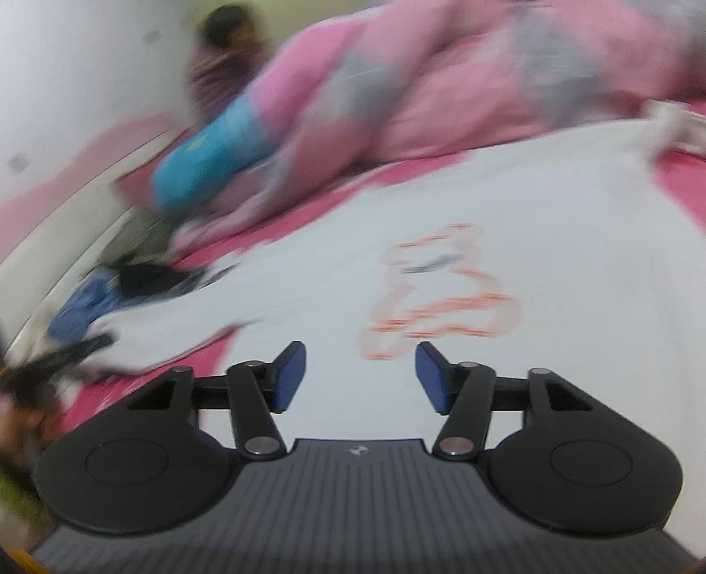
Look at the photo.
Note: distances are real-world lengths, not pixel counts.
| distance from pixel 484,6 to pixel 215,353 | 80.1 cm |
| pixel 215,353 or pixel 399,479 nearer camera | pixel 399,479 |
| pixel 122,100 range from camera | 112.1 cm |
